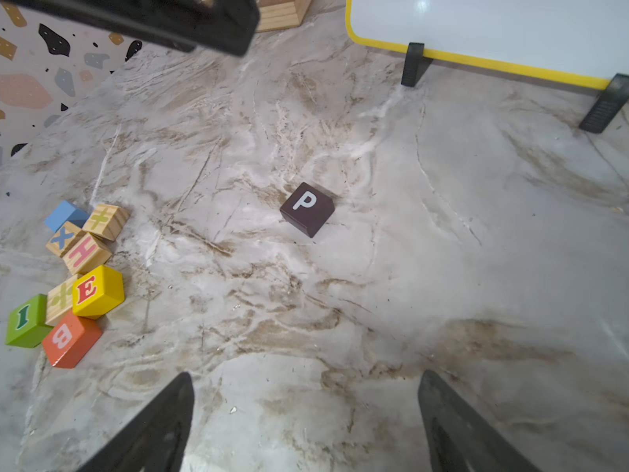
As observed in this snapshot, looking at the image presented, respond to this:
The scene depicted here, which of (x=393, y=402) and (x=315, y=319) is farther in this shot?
(x=315, y=319)

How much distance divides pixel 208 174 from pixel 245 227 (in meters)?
0.08

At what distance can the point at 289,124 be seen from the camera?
265 mm

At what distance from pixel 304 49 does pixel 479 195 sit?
0.27m

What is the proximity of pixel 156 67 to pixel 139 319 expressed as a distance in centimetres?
38.0

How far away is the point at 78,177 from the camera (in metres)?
0.31

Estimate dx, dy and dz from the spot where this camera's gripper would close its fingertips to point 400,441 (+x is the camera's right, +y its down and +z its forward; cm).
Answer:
(4.5, 4.7, 3.9)

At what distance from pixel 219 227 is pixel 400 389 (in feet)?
0.57

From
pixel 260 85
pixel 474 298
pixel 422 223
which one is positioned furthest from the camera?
pixel 260 85

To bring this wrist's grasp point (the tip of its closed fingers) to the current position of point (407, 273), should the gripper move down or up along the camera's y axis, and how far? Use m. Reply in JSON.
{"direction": "up", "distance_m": 0.027}

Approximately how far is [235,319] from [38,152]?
1.393ft

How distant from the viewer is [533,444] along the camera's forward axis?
12.4cm

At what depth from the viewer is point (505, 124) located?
20.6 centimetres

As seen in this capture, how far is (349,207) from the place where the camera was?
0.20 meters

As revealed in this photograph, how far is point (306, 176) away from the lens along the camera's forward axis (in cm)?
22.9

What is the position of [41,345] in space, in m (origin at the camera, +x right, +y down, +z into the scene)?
(-0.228, 0.085, 0.212)

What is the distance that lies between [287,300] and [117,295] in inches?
5.66

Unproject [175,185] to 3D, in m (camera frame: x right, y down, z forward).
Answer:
(-0.142, -0.048, 0.264)

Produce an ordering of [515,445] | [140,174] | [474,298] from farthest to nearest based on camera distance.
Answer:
[140,174] > [474,298] > [515,445]

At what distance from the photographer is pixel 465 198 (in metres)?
0.19

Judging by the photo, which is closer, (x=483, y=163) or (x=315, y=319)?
(x=315, y=319)

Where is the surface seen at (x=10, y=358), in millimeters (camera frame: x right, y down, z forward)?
(-257, 97, 214)

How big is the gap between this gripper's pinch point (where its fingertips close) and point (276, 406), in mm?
75

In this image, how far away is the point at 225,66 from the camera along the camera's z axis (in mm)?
351

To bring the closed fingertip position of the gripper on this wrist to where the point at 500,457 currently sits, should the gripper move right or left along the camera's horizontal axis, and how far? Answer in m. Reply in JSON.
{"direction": "right", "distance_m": 0.044}

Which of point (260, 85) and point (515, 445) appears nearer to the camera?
point (515, 445)

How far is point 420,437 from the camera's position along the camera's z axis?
134 millimetres
